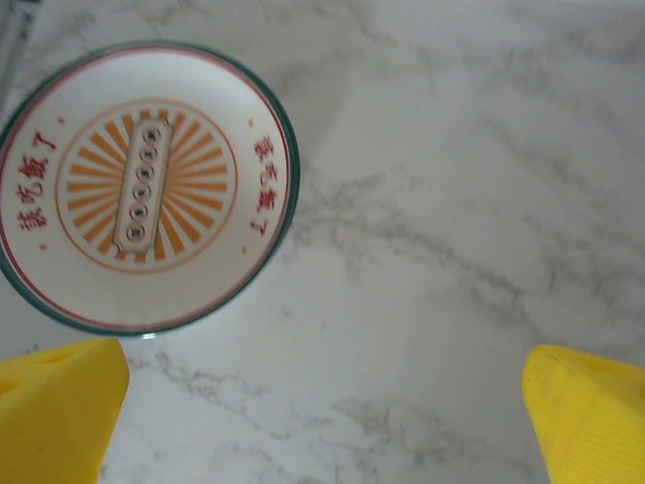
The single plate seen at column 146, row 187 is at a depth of 10.6 in.
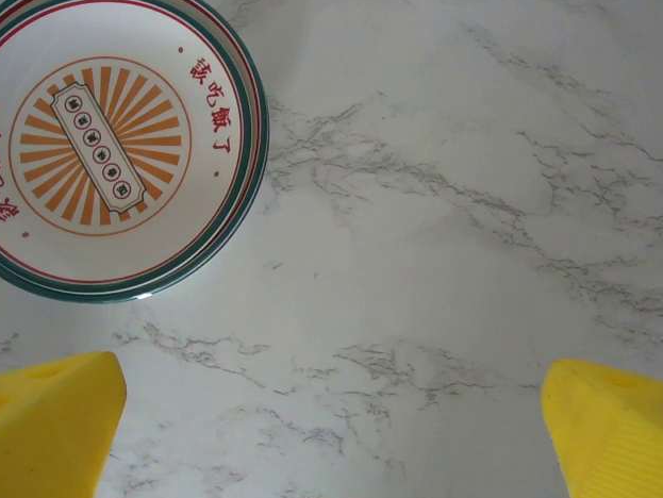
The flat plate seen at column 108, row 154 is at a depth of 10.1 in.
